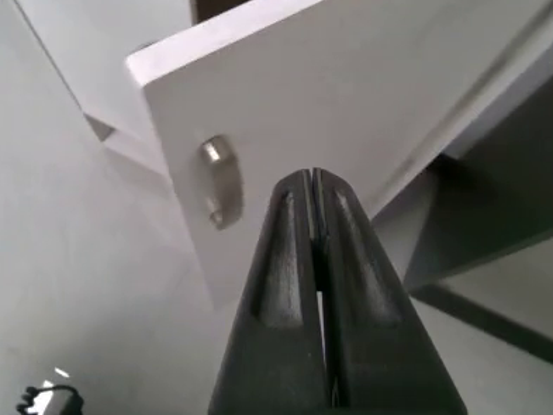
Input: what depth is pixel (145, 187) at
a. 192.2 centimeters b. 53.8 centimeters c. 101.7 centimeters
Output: c
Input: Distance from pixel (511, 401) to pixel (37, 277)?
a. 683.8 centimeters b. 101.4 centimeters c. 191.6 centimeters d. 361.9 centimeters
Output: b
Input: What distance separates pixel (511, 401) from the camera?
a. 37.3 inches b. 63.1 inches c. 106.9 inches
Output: a
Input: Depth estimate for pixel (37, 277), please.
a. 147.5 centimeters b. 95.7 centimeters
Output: b
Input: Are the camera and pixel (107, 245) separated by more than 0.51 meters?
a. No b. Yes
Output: b
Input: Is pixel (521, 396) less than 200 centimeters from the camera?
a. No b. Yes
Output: b
